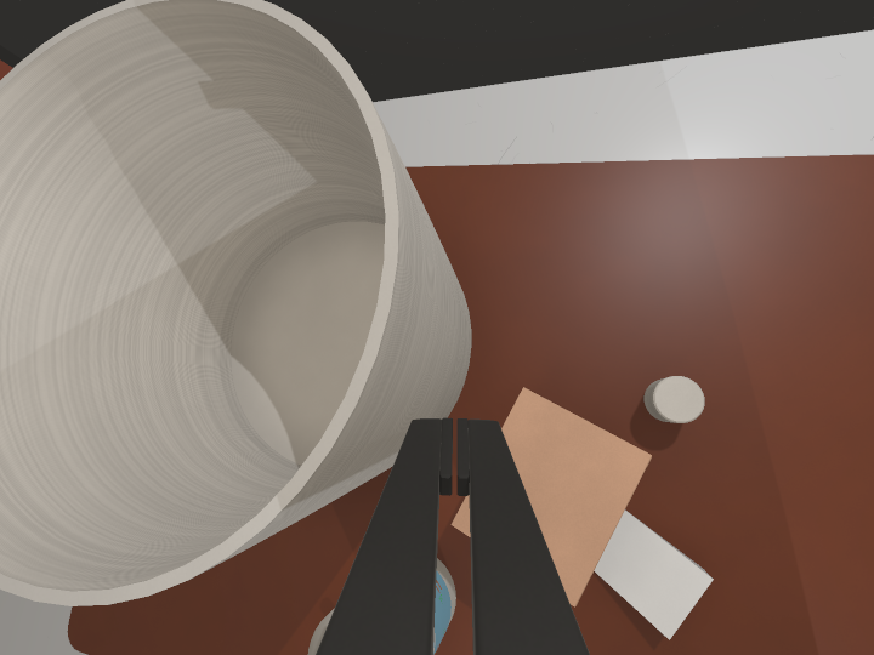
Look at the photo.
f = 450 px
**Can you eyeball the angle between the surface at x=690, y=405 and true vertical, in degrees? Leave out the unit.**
90

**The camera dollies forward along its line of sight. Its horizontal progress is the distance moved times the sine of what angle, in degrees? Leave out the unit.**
17

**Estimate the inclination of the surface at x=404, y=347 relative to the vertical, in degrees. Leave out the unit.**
2

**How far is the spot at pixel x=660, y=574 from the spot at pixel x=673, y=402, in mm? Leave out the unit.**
97

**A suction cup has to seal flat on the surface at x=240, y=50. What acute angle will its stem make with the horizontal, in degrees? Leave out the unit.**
2

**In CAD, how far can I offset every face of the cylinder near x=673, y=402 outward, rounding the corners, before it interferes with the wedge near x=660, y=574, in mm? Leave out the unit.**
57

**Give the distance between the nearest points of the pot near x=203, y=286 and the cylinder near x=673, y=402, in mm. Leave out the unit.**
109

